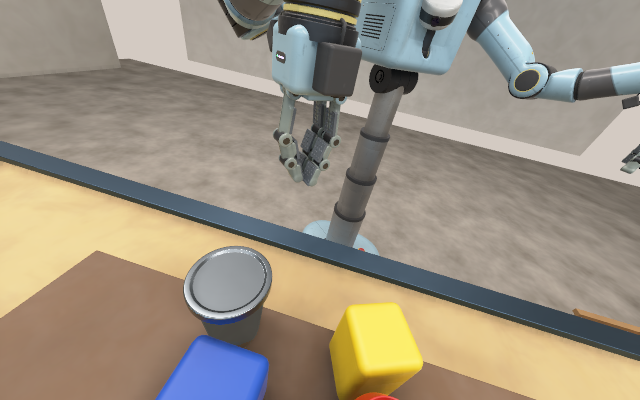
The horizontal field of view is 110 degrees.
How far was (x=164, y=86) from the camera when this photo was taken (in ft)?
13.096

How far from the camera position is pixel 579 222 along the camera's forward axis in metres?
2.674

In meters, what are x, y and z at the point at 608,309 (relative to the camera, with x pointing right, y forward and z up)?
(2.135, 1.672, -0.810)

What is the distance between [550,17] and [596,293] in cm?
520.1

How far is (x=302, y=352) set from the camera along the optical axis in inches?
9.66

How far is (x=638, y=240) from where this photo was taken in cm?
257.9

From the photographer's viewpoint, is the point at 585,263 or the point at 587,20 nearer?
the point at 585,263

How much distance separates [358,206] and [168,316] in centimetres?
88.2

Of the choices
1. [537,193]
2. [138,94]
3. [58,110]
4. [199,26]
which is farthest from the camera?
[199,26]

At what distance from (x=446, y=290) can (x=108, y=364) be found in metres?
0.504

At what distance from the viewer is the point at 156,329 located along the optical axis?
239mm

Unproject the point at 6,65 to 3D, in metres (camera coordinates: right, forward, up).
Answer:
(-4.251, 3.064, 1.824)

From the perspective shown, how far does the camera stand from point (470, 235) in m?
2.097

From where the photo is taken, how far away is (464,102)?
5.222 m

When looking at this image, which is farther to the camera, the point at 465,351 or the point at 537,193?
the point at 537,193

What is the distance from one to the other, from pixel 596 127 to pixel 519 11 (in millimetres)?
3075

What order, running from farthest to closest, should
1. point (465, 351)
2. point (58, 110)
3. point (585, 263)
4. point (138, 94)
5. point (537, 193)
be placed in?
point (138, 94) > point (537, 193) > point (58, 110) > point (585, 263) > point (465, 351)

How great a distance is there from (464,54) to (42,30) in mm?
7257

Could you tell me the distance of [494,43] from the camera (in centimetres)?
70.0

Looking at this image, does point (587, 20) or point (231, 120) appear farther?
point (587, 20)

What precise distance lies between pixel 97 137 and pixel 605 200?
664.6 centimetres

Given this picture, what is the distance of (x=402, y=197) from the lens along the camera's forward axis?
7.943 ft

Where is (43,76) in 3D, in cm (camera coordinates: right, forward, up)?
(-412.0, 336.7, 184.0)
